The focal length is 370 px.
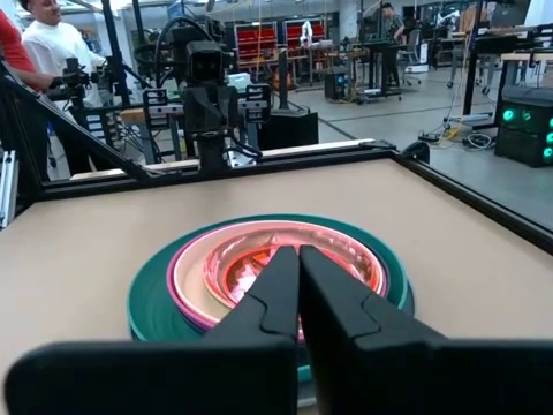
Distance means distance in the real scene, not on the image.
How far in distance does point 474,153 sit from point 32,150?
12.269ft

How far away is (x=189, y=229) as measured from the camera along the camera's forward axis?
21.08 inches

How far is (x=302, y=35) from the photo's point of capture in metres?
4.899

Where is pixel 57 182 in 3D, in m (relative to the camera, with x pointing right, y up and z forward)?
(-0.436, 0.049, 0.718)

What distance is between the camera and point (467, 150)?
12.062 feet

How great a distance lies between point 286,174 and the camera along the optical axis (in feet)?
2.442

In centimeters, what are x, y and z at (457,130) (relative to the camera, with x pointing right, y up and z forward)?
(181.1, 76.7, 381.6)

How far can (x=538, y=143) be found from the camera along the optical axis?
10.086ft

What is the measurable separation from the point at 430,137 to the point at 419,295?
3.642 meters

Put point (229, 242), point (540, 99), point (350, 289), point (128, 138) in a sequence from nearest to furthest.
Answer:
point (350, 289), point (229, 242), point (128, 138), point (540, 99)

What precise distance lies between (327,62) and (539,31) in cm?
243.5

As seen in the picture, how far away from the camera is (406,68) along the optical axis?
204.79 inches

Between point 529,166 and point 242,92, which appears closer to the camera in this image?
point 242,92

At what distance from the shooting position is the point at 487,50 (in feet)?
11.496

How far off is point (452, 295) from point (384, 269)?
82 millimetres

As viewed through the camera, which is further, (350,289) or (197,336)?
(197,336)

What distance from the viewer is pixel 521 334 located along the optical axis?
311 millimetres

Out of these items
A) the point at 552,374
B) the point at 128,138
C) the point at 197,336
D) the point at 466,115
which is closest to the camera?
the point at 552,374

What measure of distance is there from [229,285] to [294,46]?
17.014ft

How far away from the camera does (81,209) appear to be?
0.641 m

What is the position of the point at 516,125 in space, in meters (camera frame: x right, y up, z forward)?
(2.025, 0.696, 3.234)

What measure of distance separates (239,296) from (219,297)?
38mm

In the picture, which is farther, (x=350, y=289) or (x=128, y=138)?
(x=128, y=138)
